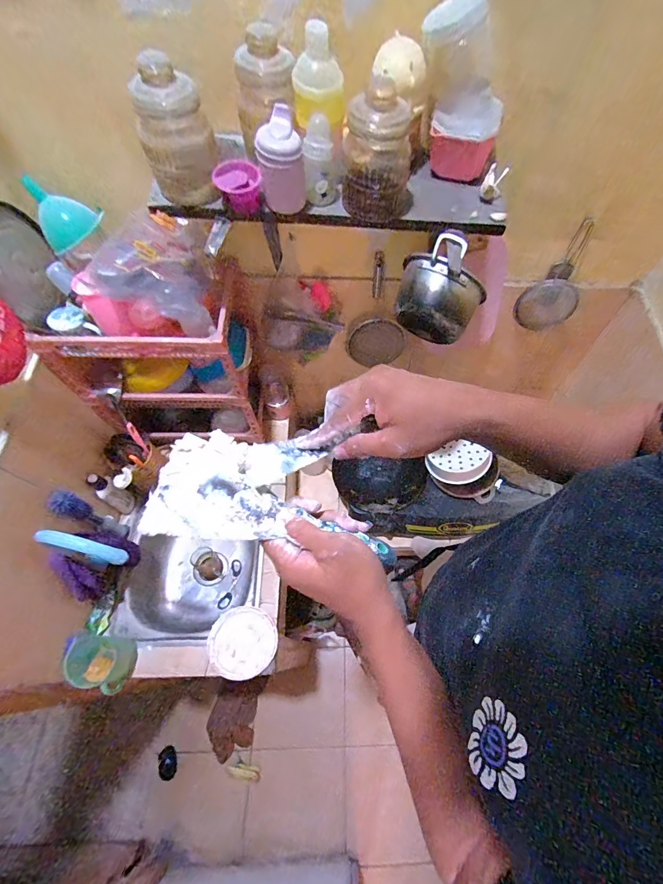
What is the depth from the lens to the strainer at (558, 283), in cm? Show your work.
Edge pixels: (595, 221), (513, 318)
Actual size across the view ≈ 32.5 cm
Apparent size = sqrt((595 - 513)^2 + (318 - 221)^2) = 127 px
Focal length ≈ 370 px
Distance from the camera = focal length * actual size / apparent size = 370 * 32.5 / 127 = 94.7 cm
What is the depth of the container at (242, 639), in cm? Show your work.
Edge pixels: (242, 606), (242, 682)
Actual size across the view ≈ 20.2 cm
Apparent size = 682 - 606 = 76 px
Distance from the camera = focal length * actual size / apparent size = 370 * 20.2 / 76 = 98.3 cm
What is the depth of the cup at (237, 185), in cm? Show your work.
Edge pixels: (238, 159), (238, 216)
Actual size across the view ≈ 9.4 cm
Apparent size = 216 - 159 = 57 px
Distance from the camera = focal length * actual size / apparent size = 370 * 9.4 / 57 = 61.0 cm
